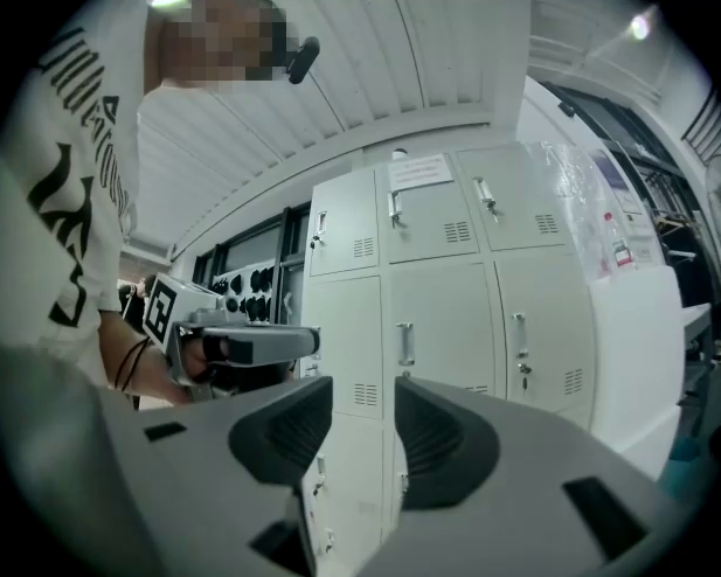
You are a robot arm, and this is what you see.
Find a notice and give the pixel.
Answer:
(421, 172)
